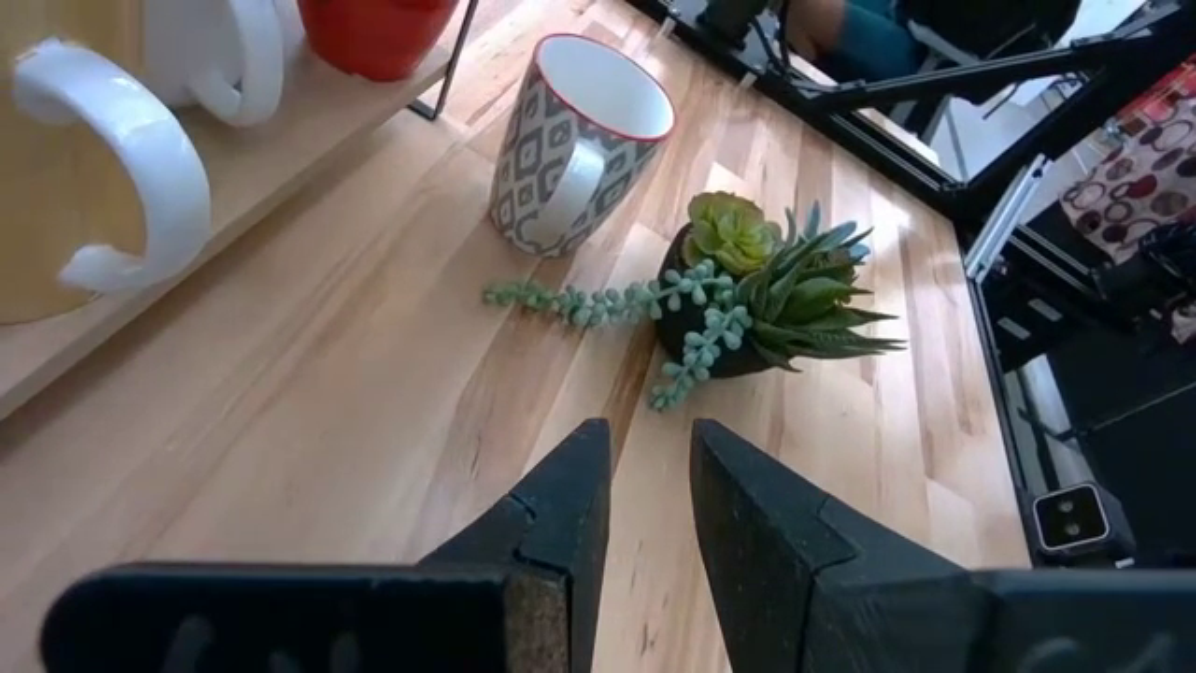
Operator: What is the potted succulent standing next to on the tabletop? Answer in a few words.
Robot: A grey and white patterned mug
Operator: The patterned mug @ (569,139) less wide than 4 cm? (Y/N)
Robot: N
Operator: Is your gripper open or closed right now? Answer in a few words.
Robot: It is open
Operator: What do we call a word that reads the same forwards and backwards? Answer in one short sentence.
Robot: A word that reads the same both ways is called a palindrome.
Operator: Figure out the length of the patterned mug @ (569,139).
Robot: 12 cm
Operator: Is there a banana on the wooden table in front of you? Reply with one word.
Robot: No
